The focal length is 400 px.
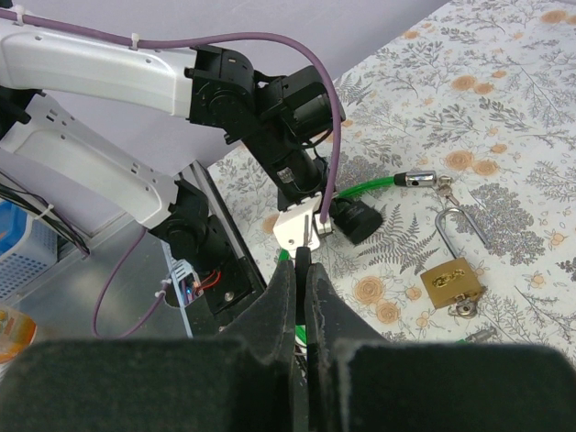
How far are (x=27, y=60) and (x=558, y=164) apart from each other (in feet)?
1.991

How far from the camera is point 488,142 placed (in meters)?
0.565

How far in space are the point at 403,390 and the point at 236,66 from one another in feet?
1.354

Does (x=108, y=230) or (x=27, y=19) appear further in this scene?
(x=108, y=230)

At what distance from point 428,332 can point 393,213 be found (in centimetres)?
18.4

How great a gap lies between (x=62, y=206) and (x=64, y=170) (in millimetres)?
406

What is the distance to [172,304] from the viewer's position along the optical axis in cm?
64.1

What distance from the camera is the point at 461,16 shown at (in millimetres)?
789

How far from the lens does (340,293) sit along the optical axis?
1.708 ft

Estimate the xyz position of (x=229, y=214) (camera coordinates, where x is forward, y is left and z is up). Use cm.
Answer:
(72.2, 10.4, 0.3)

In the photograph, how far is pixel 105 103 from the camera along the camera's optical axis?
0.747 m

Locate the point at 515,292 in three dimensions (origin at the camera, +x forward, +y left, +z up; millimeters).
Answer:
(424, -252, -84)

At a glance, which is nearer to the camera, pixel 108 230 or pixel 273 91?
pixel 273 91

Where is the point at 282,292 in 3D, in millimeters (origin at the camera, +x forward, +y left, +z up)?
(108, 1, -21)

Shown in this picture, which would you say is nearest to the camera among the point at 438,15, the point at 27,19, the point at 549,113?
the point at 27,19

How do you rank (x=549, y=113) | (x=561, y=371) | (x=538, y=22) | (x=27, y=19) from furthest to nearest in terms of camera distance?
(x=538, y=22) > (x=549, y=113) > (x=27, y=19) > (x=561, y=371)

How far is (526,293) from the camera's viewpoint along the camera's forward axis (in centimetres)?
41.8

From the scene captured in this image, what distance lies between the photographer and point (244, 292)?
22.97 inches

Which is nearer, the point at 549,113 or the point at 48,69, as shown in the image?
the point at 48,69

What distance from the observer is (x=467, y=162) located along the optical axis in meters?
0.560

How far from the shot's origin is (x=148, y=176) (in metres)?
0.515

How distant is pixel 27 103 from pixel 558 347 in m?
0.591

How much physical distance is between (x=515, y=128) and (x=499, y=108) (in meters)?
0.053
